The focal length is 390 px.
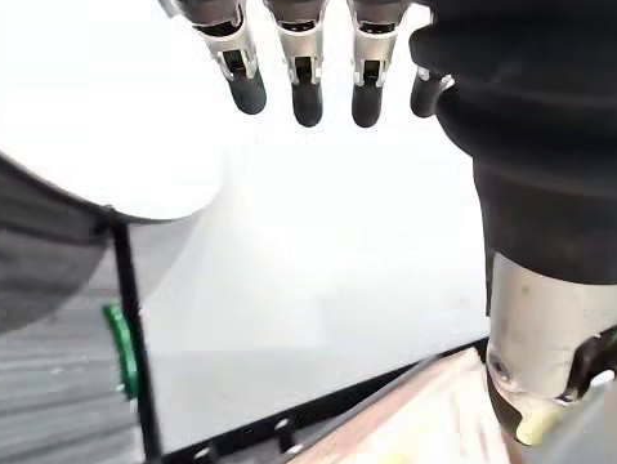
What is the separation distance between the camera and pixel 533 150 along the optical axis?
0.061m

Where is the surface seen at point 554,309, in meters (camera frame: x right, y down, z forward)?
(0.058, 0.018, 0.087)

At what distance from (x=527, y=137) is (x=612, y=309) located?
52mm

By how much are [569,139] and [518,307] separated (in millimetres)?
52

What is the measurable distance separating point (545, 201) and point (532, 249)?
0.048ft

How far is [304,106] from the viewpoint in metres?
0.177

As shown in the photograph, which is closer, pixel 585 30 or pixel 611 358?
pixel 585 30

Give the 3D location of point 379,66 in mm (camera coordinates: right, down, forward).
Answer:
(28, -65, 148)

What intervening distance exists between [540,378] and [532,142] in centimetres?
8.2

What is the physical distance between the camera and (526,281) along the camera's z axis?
0.087 meters

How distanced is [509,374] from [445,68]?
10.2cm

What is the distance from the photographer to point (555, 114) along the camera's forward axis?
0.057m

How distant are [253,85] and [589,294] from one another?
0.138 meters

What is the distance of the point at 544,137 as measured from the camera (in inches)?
2.32

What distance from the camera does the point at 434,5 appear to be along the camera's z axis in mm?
58

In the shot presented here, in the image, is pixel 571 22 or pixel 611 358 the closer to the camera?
pixel 571 22

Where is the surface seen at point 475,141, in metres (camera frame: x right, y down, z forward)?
(0.031, -0.017, 0.068)

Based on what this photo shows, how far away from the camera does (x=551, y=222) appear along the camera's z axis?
71 millimetres

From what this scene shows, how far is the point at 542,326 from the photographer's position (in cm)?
9.3

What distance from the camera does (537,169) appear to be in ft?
0.201

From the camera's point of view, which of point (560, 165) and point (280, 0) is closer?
point (560, 165)
